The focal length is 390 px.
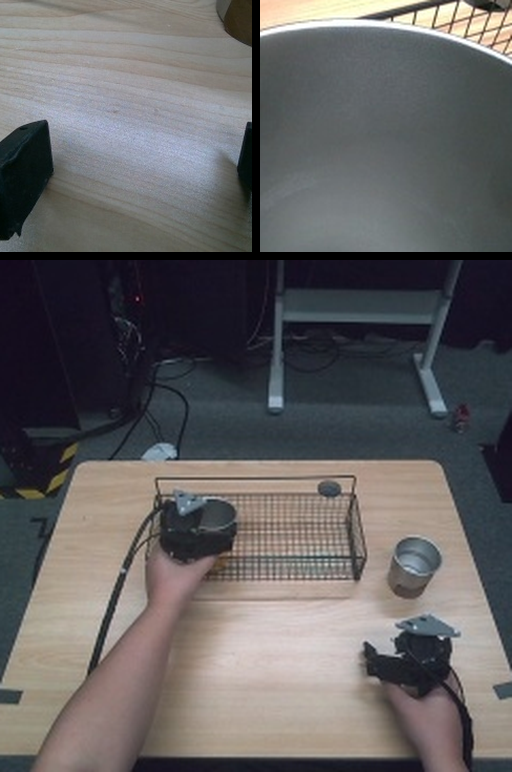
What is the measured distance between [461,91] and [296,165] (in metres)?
0.05

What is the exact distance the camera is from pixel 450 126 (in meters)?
0.10

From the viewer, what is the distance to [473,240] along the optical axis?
0.10 m

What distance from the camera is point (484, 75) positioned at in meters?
0.09

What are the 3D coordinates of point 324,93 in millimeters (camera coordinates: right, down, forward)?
(-16, -9, 101)

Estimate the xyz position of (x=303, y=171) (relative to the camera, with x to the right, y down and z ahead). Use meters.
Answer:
(-0.025, 0.014, 0.113)

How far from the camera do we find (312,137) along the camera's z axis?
107 millimetres

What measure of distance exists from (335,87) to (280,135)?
2.0cm

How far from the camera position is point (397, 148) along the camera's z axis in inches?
4.41

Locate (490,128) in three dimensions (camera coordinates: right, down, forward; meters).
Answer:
(0.023, 0.001, 0.095)

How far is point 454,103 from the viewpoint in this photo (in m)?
0.10

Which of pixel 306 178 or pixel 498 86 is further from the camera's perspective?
pixel 306 178

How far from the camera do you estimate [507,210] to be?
0.302ft

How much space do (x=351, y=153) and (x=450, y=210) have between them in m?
0.03

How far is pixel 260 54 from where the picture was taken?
8.5 cm

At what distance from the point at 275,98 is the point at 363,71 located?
0.079 ft

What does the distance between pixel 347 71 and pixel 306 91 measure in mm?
12

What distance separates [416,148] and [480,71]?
28 mm

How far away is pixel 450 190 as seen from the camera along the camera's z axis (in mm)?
108

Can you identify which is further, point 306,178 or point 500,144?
point 306,178
